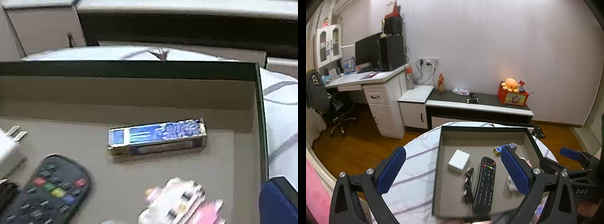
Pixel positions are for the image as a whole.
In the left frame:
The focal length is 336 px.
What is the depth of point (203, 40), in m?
1.060
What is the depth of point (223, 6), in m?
0.967
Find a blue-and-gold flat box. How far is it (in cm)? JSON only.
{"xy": [156, 135], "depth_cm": 26.9}
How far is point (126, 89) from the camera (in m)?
0.302
